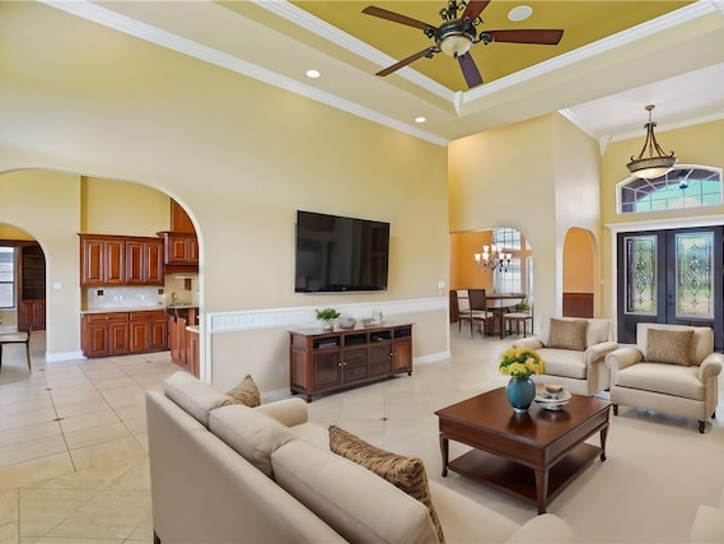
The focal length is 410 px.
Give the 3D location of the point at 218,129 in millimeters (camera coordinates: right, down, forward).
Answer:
(-1578, -1569, 4514)

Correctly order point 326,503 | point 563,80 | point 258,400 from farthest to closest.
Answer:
point 563,80
point 258,400
point 326,503

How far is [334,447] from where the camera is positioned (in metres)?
1.68

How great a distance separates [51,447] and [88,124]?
113 inches

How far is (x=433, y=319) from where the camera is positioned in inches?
274

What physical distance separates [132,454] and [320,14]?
438 centimetres

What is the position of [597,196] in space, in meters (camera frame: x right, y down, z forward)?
(5.00, -1.60, 8.55)

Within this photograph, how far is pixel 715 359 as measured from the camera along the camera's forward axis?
379 cm

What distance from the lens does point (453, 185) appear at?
8772mm

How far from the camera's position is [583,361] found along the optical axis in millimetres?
4663

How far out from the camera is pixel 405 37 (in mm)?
4455

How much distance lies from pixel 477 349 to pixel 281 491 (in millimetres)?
7319

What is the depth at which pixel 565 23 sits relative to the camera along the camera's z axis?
424 centimetres

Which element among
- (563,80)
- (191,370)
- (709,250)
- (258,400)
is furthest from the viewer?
(709,250)

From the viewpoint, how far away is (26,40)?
11.5 ft

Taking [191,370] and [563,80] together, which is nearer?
[563,80]

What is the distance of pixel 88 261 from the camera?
746 cm

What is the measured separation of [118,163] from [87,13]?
4.32ft

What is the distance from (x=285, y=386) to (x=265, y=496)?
3937 millimetres

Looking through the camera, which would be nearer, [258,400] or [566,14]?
[258,400]

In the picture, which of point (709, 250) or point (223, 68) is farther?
point (709, 250)

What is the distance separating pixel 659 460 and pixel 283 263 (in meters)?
4.15

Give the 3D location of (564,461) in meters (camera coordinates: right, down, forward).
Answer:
(1.51, 1.41, 3.00)
